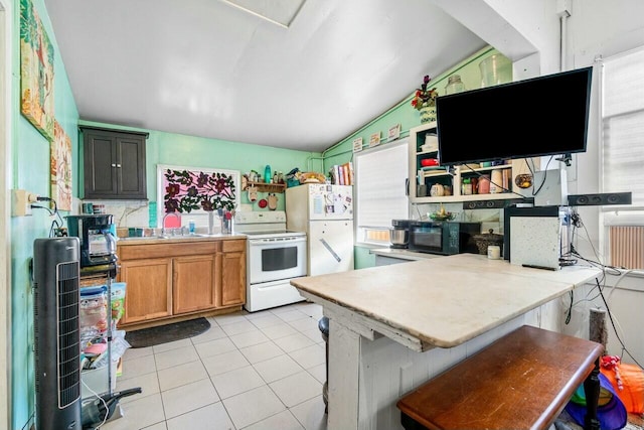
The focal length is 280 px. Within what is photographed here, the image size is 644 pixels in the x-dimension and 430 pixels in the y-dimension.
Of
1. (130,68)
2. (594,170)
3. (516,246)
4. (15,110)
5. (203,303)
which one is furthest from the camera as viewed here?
(203,303)

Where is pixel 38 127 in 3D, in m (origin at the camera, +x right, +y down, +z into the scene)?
(-1.51, -0.47, 1.50)

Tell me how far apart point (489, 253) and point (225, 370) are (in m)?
2.19

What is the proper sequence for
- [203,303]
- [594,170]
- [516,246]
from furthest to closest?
[203,303], [594,170], [516,246]

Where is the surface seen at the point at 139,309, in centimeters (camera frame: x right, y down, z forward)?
(-192, 99, 296)

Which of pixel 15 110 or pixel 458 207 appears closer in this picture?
pixel 15 110

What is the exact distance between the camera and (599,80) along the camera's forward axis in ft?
6.75

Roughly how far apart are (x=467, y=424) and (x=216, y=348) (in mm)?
2305

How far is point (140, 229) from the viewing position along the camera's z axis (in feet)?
10.9

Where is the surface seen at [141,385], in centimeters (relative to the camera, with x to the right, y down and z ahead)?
(-131, 123, 204)

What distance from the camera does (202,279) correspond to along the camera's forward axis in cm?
330

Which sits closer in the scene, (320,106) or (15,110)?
(15,110)

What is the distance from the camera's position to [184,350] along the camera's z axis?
8.35 ft

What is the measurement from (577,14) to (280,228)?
3810 millimetres

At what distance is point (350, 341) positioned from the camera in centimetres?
97

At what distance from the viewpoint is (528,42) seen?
201cm

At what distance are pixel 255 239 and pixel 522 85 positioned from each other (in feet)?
9.57

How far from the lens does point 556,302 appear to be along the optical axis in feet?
6.86

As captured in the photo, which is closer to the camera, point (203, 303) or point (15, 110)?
point (15, 110)

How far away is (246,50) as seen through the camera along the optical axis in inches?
98.7

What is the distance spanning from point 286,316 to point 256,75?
2682 mm

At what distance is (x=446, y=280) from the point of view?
4.25 ft

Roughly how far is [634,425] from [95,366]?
10.7ft
